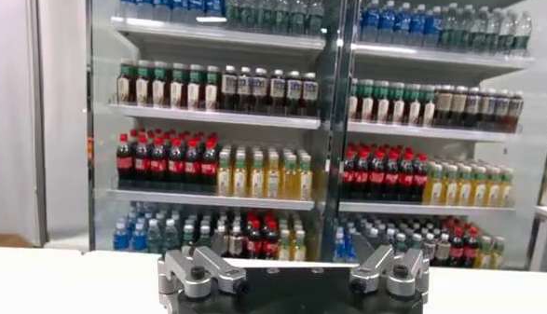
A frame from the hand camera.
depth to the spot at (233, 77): 1.3 meters
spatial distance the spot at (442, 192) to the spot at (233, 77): 1.1 meters
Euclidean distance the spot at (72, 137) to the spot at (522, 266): 2.5 meters
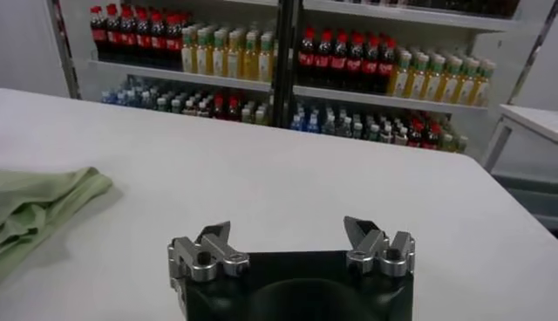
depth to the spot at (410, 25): 1.4 meters
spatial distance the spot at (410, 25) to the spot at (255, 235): 1.5 meters
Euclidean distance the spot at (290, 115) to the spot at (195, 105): 0.5 meters
